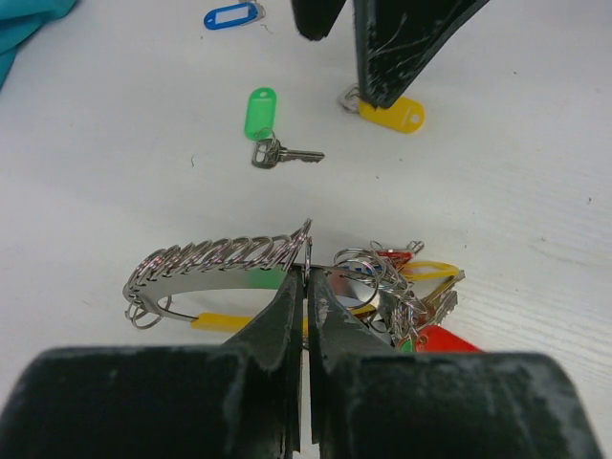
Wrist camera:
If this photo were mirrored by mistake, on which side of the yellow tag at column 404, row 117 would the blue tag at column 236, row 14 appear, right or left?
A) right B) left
A)
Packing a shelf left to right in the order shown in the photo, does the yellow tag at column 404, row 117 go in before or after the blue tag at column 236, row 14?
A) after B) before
A)
